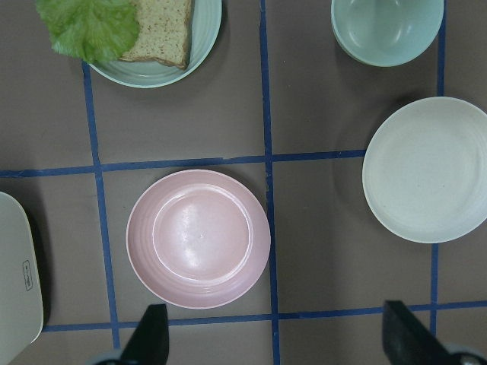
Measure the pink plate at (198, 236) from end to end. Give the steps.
Physical span: about 20.7 cm
Endpoints: (126, 239), (269, 239)
Span in pixels = 269 - 126 = 143 px
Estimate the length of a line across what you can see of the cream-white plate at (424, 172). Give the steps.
Physical span: about 20.0 cm
Endpoints: (424, 99), (424, 242)
Span in pixels = 242 - 99 = 143 px
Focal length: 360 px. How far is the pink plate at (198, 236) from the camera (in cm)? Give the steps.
Distance = focal length * physical span / span in pixels = 360 * 20.7 / 143 = 52.1 cm
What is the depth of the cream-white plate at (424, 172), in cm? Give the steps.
Distance = focal length * physical span / span in pixels = 360 * 20.0 / 143 = 50.3 cm
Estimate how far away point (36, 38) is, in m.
0.471
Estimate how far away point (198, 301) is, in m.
0.530
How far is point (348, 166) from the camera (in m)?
0.508
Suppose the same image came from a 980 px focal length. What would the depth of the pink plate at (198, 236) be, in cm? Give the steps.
Distance = focal length * physical span / span in pixels = 980 * 20.7 / 143 = 141.9 cm
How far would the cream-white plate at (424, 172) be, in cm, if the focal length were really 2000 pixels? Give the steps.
Distance = focal length * physical span / span in pixels = 2000 * 20.0 / 143 = 279.7 cm
